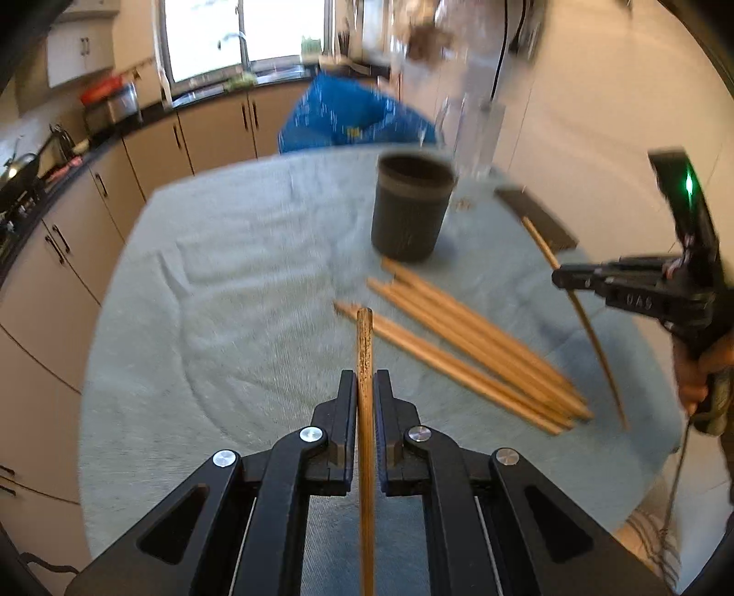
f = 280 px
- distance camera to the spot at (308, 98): 23.5 in
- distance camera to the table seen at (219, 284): 10.9 in
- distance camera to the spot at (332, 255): 12.3 in
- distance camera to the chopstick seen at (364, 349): 5.3 in
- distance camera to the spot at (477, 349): 9.3 in
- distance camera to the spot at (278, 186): 16.0 in
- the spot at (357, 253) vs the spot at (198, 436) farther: the spot at (357, 253)
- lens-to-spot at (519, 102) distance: 18.8 in
